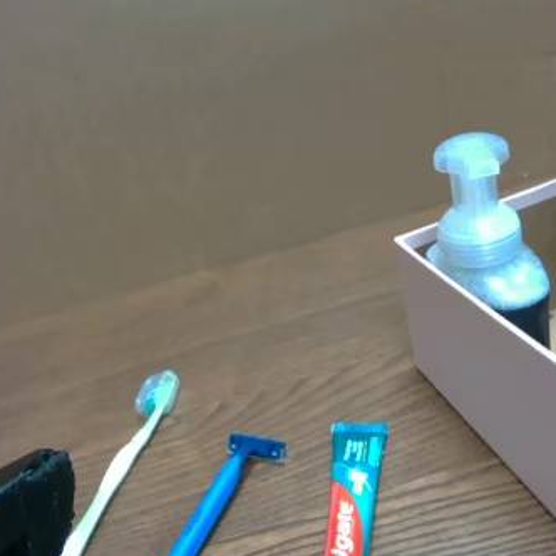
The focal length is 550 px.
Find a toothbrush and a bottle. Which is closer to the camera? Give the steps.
Toothbrush: pixel (158, 391), depth ≈ 41.5 cm
Bottle: pixel (479, 253), depth ≈ 26.8 cm
Depths: 26.8 < 41.5
Closer: bottle
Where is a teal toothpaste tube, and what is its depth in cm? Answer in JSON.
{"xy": [359, 439], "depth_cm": 33.1}
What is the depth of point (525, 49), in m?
0.566
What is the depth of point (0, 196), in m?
0.539
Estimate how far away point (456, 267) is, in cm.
27.8
